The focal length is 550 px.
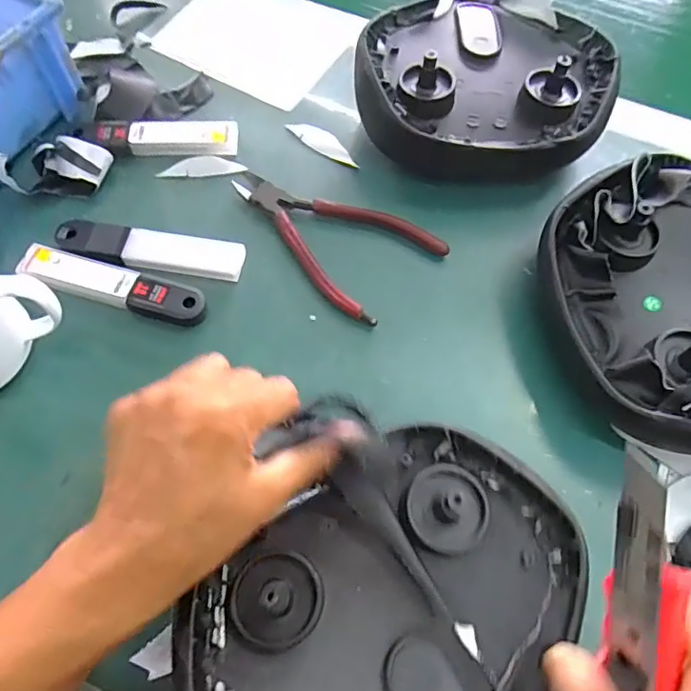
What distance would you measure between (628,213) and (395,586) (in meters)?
0.249

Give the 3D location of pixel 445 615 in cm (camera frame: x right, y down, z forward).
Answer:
(4.6, 12.3, 25.0)

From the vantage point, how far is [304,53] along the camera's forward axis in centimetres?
58.1

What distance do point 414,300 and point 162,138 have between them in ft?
0.764

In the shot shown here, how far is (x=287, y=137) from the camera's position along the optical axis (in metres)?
0.439

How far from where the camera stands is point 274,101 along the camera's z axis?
0.596m

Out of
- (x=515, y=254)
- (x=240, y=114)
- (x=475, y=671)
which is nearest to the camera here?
(x=475, y=671)

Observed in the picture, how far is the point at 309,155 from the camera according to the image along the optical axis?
17.06 inches

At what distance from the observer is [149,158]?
42.6cm

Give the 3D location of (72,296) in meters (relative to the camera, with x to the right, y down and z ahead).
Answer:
(-0.172, -0.031, 0.347)

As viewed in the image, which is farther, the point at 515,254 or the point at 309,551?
the point at 515,254

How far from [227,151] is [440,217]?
0.174m

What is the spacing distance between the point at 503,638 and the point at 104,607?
0.554ft

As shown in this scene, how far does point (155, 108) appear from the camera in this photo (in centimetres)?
44.7

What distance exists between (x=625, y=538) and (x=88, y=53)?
0.526 m

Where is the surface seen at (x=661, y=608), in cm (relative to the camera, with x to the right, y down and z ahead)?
(11.3, 9.4, 19.7)

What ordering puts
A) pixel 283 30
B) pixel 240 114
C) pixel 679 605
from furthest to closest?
1. pixel 283 30
2. pixel 240 114
3. pixel 679 605

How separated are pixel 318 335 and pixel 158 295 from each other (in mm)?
108

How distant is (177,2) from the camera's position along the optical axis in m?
0.514

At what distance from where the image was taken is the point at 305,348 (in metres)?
0.362

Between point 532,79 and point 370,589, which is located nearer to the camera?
point 370,589

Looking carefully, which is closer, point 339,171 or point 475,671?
point 475,671

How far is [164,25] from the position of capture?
512 millimetres
